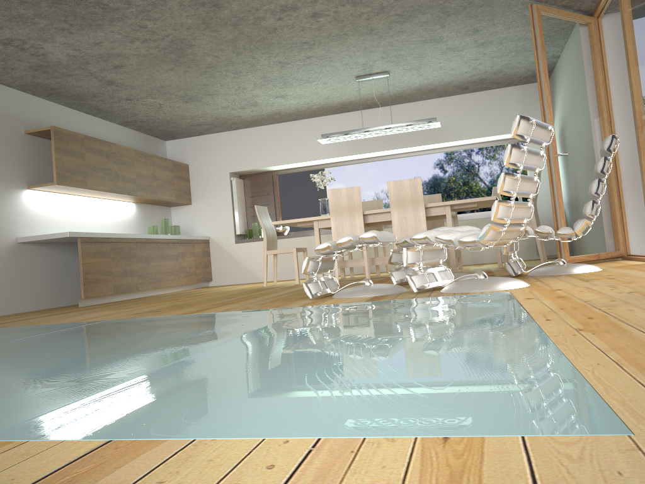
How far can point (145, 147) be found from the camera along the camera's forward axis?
8632 mm

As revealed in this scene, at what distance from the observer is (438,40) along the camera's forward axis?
586cm

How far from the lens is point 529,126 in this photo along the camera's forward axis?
3.15m

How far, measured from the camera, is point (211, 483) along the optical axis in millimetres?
728

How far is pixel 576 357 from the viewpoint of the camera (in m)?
1.28

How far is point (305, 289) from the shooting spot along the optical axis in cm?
384

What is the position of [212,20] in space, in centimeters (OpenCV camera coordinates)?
(-97, -180, 491)

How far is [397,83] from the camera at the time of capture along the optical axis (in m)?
7.25

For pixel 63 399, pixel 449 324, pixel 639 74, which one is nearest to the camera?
pixel 63 399

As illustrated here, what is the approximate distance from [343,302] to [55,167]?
13.8ft

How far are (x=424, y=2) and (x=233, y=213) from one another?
494 centimetres

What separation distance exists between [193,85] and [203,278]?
323 cm

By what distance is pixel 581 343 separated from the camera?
56.7 inches

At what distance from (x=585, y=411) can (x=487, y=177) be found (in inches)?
307

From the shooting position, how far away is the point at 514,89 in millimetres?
7877

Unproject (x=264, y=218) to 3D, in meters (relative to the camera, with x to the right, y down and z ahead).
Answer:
(-0.74, -0.08, 7.06)

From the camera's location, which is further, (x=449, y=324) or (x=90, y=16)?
(x=90, y=16)

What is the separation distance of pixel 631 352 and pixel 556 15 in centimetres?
482

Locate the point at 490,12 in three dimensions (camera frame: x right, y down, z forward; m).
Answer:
(1.59, -2.01, 5.28)

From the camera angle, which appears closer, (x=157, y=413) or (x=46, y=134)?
(x=157, y=413)

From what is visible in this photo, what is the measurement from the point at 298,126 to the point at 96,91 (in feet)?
10.3

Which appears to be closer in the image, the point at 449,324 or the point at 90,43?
the point at 449,324

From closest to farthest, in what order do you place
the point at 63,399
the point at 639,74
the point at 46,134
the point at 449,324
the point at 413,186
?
the point at 63,399, the point at 449,324, the point at 639,74, the point at 413,186, the point at 46,134
